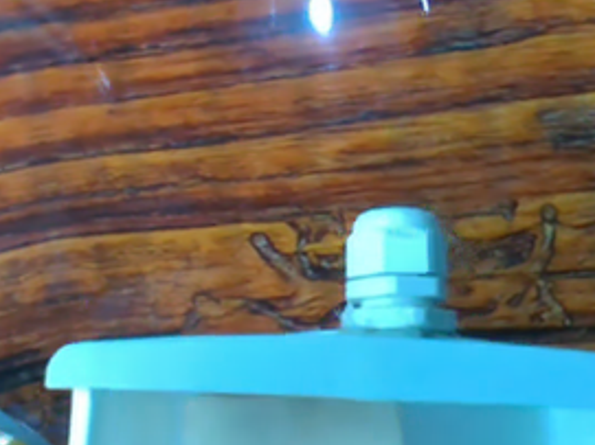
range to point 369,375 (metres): 0.236
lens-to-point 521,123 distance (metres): 0.436
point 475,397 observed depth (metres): 0.233
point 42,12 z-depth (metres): 0.461
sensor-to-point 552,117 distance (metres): 0.435
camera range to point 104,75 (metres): 0.454
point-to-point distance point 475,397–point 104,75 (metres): 0.278
